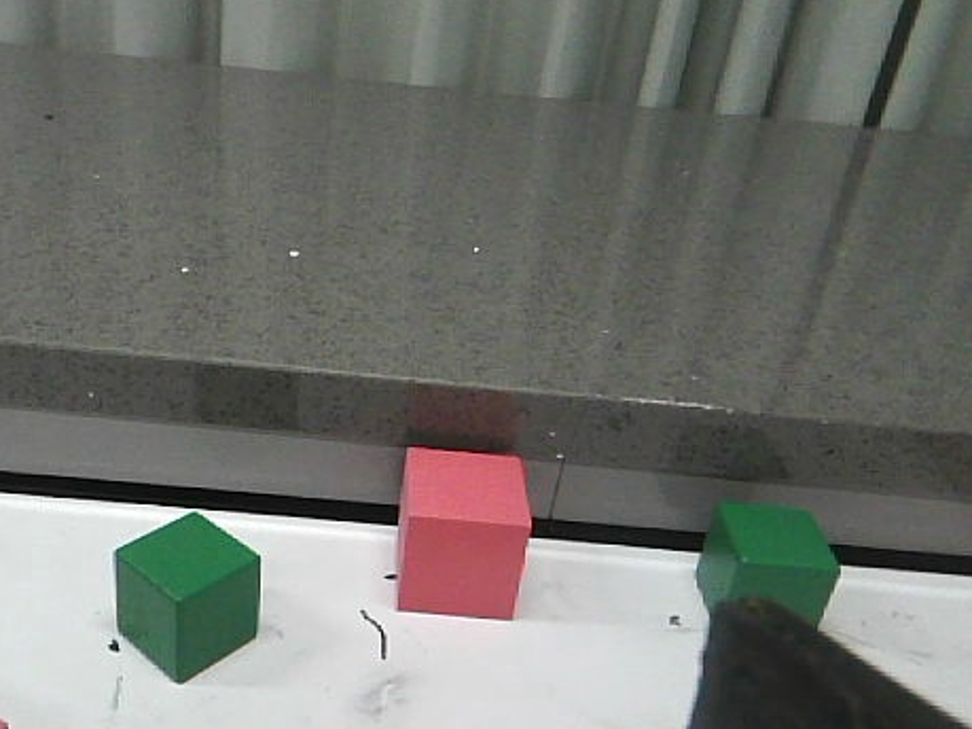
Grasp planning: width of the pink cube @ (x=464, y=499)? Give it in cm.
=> The physical width of the pink cube @ (x=464, y=499) comes out to 6.2 cm.
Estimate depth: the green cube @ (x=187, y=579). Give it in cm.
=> The green cube @ (x=187, y=579) sits 45.4 cm from the camera.
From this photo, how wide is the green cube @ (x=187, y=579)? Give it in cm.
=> The green cube @ (x=187, y=579) measures 7.4 cm across.
